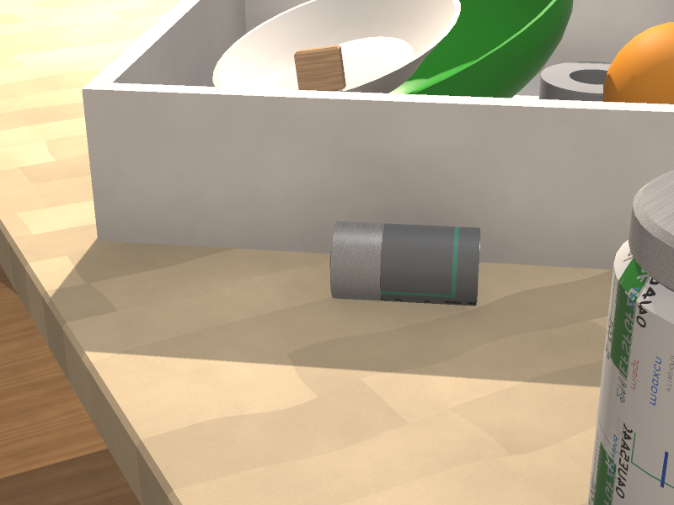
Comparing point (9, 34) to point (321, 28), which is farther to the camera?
point (9, 34)

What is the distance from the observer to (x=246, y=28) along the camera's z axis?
79.6 cm

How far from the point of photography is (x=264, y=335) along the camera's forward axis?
468mm

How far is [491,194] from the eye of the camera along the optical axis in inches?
20.19

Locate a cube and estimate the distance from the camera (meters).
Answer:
(320, 69), 0.583 meters

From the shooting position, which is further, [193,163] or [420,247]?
[193,163]

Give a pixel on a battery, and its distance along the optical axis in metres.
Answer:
(405, 263), 0.473 metres

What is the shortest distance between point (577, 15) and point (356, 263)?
36.0cm

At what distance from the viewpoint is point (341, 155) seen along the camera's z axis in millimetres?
515

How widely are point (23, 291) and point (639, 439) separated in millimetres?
330

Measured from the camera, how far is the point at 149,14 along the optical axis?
946 millimetres

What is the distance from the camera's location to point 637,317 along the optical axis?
302 millimetres

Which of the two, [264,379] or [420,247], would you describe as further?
[420,247]

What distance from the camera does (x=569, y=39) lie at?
76.8 centimetres

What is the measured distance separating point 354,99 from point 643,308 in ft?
0.76

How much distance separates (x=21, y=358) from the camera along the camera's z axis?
5.718ft

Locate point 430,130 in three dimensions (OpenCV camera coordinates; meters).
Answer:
(0.041, -0.053, 0.504)

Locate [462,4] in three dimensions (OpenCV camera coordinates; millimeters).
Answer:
(78, -153, 716)

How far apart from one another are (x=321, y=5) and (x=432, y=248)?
0.885 ft
